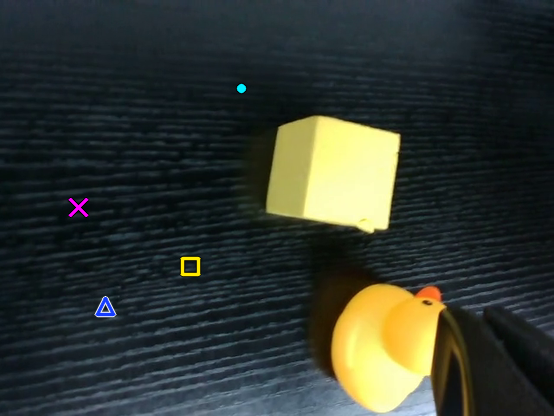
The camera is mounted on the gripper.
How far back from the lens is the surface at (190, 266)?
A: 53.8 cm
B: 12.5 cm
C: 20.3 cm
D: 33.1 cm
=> C
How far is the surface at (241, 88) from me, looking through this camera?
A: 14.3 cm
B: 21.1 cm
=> B
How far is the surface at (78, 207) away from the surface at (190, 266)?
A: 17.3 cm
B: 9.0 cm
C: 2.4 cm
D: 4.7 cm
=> D
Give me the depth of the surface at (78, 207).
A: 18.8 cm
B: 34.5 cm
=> A
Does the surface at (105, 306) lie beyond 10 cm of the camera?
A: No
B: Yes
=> B
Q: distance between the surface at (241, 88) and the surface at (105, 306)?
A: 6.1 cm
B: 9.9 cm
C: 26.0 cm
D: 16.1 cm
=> B
